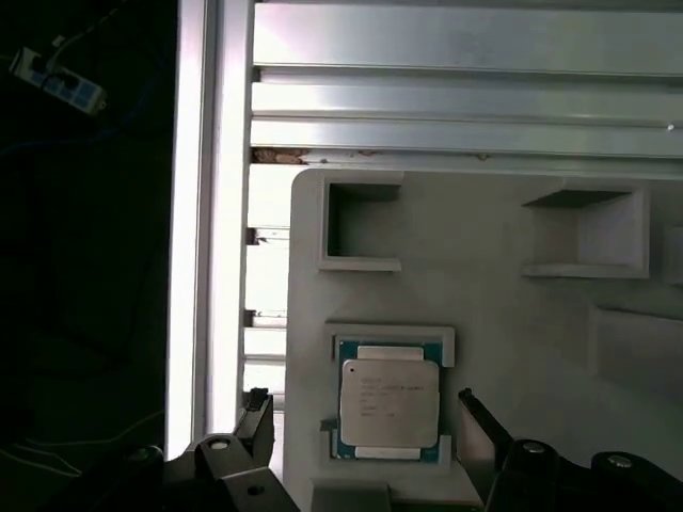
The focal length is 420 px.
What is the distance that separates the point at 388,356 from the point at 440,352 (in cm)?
2.3

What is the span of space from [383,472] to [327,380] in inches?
2.00

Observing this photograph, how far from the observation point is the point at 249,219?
20.7 cm

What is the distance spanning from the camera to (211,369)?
207mm

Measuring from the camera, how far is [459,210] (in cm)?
19.8

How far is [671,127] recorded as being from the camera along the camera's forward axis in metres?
0.203

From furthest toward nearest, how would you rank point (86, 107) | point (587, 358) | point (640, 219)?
1. point (86, 107)
2. point (587, 358)
3. point (640, 219)

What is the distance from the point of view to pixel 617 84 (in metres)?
0.204

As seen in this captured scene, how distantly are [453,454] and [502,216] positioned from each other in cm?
11.4

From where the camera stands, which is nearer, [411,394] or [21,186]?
[411,394]

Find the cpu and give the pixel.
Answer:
(390, 403)

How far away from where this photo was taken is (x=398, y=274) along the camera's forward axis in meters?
0.198

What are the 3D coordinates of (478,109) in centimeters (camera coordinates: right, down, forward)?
(6.8, -7.6, 20.5)

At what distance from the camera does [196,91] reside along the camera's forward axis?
0.206 m

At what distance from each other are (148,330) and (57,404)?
299mm

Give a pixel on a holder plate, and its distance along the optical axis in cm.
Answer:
(512, 321), 19.7 cm

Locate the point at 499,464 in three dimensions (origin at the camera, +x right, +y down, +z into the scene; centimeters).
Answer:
(4.2, 5.2, 10.9)

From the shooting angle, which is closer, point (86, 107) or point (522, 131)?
point (522, 131)

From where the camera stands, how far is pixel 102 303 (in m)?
1.031
